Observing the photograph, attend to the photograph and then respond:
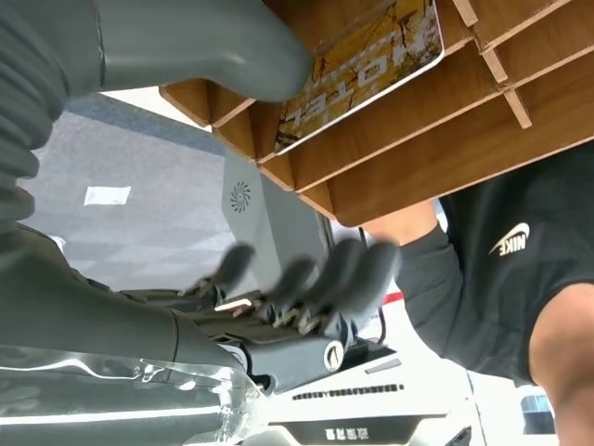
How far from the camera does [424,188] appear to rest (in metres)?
0.179

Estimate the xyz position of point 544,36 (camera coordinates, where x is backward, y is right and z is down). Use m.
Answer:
(-0.131, 0.082, -0.062)

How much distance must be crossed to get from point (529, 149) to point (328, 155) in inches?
3.19

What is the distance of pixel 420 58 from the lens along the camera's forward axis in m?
0.096

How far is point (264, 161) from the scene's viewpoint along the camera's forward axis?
173 millimetres

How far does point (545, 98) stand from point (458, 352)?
0.524 meters

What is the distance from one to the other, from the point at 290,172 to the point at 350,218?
38 millimetres

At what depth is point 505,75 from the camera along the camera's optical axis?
13.4cm

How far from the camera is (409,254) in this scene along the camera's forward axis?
1.691 ft

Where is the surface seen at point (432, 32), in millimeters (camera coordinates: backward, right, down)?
(-98, 33, -47)

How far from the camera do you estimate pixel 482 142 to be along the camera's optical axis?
0.166 meters

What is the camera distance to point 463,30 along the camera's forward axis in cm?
12.4

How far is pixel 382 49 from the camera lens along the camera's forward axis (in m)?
0.109

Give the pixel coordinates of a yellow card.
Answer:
(364, 71)

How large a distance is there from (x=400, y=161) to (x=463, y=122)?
3.2cm
